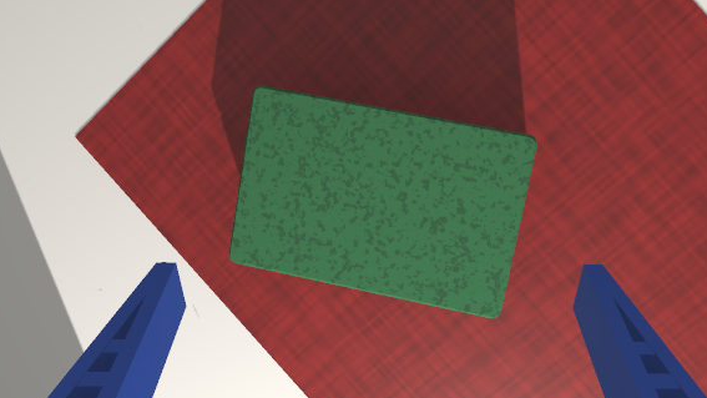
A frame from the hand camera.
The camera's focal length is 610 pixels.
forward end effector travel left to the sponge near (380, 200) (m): 0.099
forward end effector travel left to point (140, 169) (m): 0.152
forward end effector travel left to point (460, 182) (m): 0.099
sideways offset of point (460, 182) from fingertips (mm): 31 to the right
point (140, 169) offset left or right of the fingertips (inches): 4.6 to the left
